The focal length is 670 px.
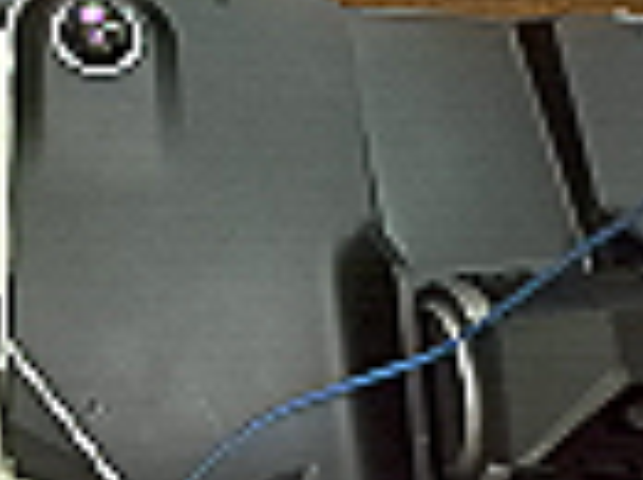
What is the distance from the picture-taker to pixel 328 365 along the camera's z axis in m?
0.42

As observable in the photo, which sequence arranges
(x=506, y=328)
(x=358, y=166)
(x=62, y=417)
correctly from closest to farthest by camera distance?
(x=506, y=328)
(x=62, y=417)
(x=358, y=166)

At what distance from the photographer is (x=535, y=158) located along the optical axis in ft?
1.78

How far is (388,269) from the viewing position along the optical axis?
1.445ft

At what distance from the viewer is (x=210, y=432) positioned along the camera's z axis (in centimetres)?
40.1

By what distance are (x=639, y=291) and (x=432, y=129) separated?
21.1 centimetres

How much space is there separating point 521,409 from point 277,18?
1.039 feet

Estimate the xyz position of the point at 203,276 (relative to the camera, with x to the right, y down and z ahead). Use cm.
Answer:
(-7.1, 2.2, 42.7)

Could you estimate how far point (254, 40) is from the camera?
1.556 feet

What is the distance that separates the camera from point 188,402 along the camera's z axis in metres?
0.41

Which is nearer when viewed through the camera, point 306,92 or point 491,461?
point 491,461

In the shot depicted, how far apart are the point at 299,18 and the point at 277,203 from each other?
14.2 centimetres

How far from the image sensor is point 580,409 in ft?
0.99

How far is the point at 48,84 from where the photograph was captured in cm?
43.6

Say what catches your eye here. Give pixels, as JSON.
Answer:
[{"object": "blue cable", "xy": [521, 299]}]

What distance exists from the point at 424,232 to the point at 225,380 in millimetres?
176

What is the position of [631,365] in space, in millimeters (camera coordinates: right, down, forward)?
(133, 54, 274)

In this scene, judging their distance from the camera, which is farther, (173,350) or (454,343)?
(173,350)
